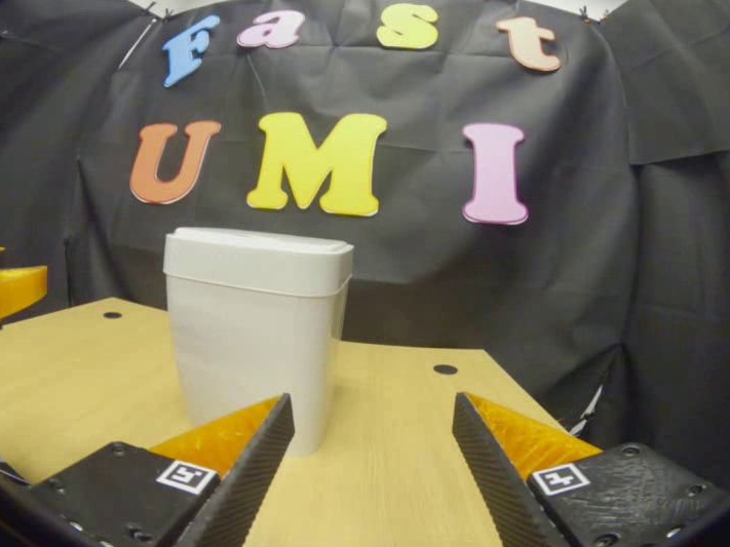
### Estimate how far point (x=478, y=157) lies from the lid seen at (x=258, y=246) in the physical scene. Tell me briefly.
A straight line from the lid seen at (x=258, y=246) to point (x=478, y=157) would be 66.1 centimeters long.

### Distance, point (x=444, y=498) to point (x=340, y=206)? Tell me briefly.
distance from point (x=444, y=498) to point (x=340, y=206) is roughly 73.0 centimeters

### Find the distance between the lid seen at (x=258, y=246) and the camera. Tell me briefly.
Looking through the camera, the lid seen at (x=258, y=246) is about 29.9 centimeters away.

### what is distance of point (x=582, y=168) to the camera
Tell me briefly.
Point (x=582, y=168) sits 70.6 centimeters from the camera.

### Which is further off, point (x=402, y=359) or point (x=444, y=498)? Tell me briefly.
Ranking point (x=402, y=359) and point (x=444, y=498) by depth, the farther comes out as point (x=402, y=359).

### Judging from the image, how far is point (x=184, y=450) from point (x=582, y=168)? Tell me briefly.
Point (x=582, y=168) lies at a distance from point (x=184, y=450) of about 98.0 centimeters.

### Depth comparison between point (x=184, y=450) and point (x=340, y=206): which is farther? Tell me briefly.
Comparing point (x=340, y=206) and point (x=184, y=450), the more distant object is point (x=340, y=206).

